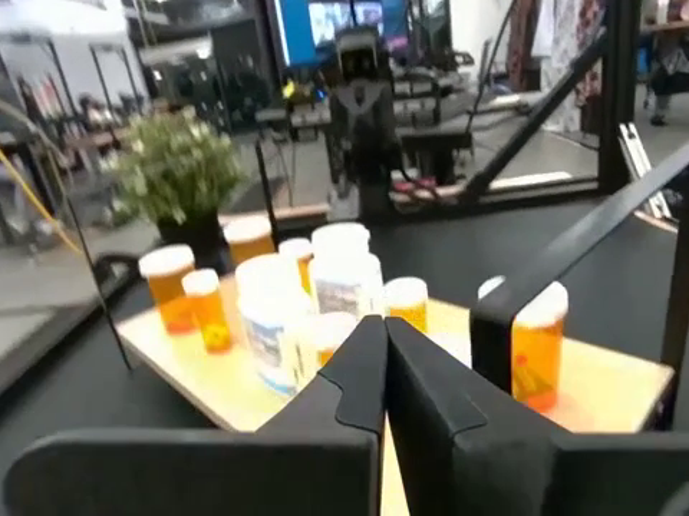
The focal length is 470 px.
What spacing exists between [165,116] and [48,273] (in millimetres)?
3723

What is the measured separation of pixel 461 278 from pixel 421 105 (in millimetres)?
217

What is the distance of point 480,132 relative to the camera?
1.265m

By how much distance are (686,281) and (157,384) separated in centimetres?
41.2

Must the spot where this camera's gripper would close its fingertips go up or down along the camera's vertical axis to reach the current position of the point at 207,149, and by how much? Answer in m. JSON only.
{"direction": "up", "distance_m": 0.164}

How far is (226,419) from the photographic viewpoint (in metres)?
0.296

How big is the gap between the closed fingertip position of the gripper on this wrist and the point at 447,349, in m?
0.234

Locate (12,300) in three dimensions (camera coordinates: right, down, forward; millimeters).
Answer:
(-2349, 299, 3212)

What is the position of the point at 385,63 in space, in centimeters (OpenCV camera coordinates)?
(5.0, -23.8, 57.2)

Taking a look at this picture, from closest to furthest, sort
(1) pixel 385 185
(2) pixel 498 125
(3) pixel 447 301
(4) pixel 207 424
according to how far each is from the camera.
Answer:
1. (4) pixel 207 424
2. (3) pixel 447 301
3. (1) pixel 385 185
4. (2) pixel 498 125

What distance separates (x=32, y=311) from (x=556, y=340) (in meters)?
3.459

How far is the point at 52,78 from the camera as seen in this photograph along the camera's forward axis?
14.086 feet

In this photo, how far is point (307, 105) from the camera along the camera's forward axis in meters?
0.577

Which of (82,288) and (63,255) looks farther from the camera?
(63,255)

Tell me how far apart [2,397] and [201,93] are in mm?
4628

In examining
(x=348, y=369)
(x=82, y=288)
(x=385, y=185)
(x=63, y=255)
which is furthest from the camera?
(x=63, y=255)

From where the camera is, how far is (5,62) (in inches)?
161.91

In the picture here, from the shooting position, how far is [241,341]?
0.385 metres

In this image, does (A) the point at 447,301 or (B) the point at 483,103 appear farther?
(B) the point at 483,103

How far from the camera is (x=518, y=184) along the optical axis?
83.3 centimetres

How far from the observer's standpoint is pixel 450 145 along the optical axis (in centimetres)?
124.6

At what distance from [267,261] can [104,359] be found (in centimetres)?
28.3

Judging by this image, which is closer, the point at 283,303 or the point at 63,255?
the point at 283,303

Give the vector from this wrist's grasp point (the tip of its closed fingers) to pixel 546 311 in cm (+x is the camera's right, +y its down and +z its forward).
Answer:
(9.9, 0.8, 13.8)

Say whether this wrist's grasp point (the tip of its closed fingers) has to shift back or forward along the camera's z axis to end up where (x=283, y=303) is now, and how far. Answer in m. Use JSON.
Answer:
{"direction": "forward", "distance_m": 0.184}

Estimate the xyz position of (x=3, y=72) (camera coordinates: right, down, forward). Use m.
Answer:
(-3.107, -1.694, 4.154)

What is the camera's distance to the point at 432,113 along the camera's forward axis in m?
0.575
